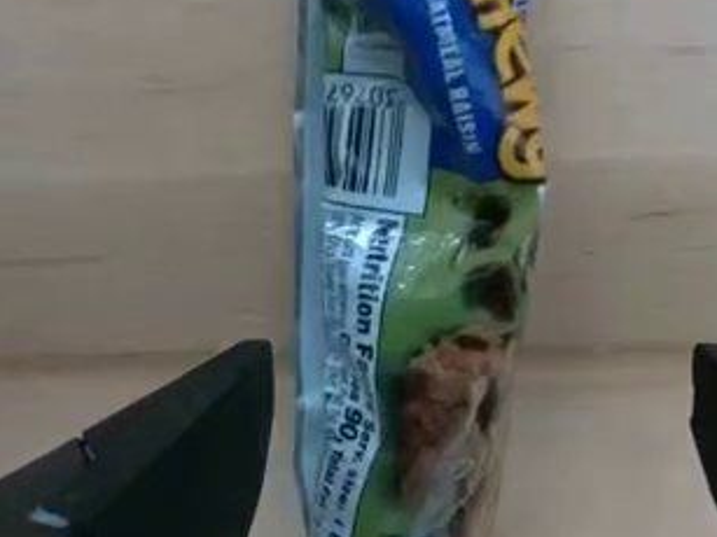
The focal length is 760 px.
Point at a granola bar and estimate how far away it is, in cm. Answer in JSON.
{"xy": [419, 236], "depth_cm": 10.5}
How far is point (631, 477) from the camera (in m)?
0.134
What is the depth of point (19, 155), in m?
0.123
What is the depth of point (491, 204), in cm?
10.3
